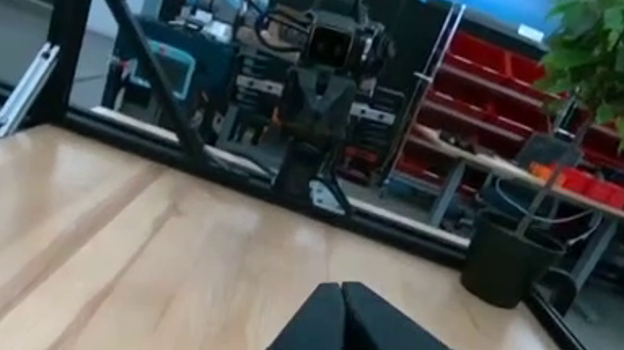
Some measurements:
<question>How far off is the spot at pixel 466,157 from whoever took this picture?
A: 217.2 in B: 121.7 in</question>
<answer>B: 121.7 in</answer>
<question>How far does the spot at pixel 219,222 sit from the spot at pixel 39,51?
A: 12.8 in B: 21.9 in</question>
<answer>A: 12.8 in</answer>
<question>What depth does the camera see the spot at pixel 13,118 at?
A: 16.1 in B: 24.6 in C: 37.5 in D: 57.1 in</question>
<answer>B: 24.6 in</answer>
<question>Order the spot at pixel 233,331 and the spot at pixel 39,51 by distance to the camera: which is closest?
A: the spot at pixel 233,331 B: the spot at pixel 39,51</question>
<answer>A: the spot at pixel 233,331</answer>
<question>Depth of the spot at pixel 616,231 from the viewer?
A: 79.4 in B: 135.3 in C: 27.3 in D: 46.6 in</question>
<answer>B: 135.3 in</answer>
